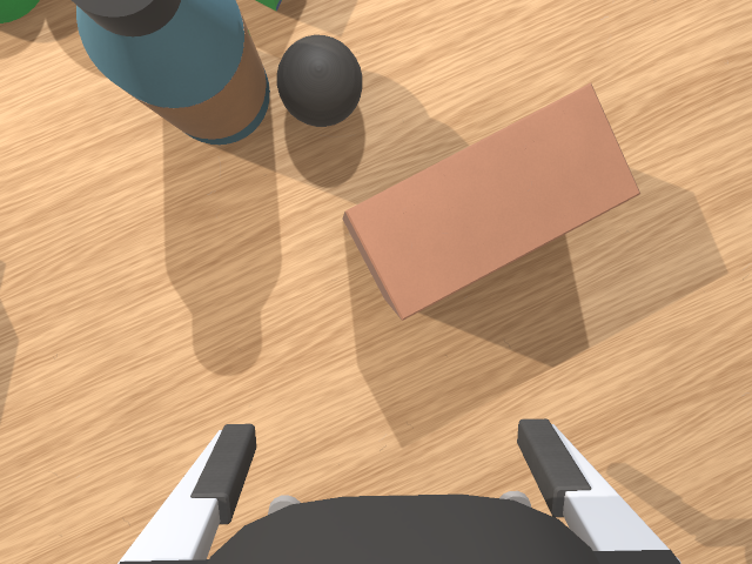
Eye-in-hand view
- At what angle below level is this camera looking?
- 83°.
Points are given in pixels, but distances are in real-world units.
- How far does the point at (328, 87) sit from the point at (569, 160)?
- 0.10 meters.
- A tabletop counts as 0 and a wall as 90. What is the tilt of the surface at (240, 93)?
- 90°.
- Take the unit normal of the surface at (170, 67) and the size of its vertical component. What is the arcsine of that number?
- 29°.
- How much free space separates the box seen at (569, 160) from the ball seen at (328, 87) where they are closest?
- 0.04 meters.
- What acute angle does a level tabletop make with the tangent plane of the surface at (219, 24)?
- 61°.
